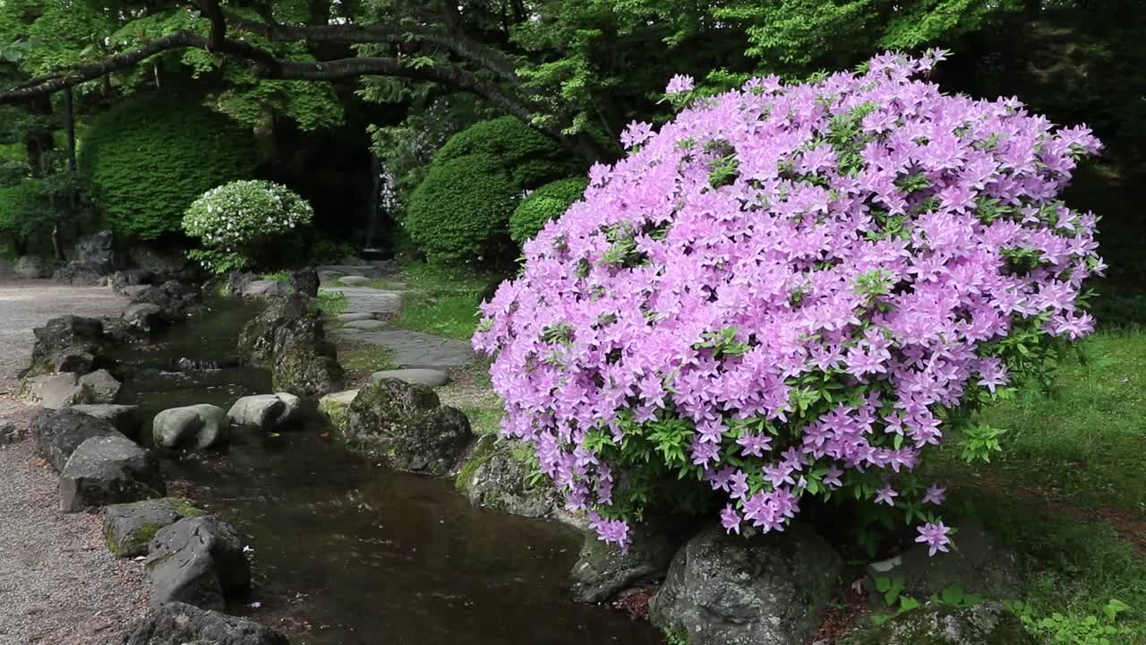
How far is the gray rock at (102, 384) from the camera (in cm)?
766.0
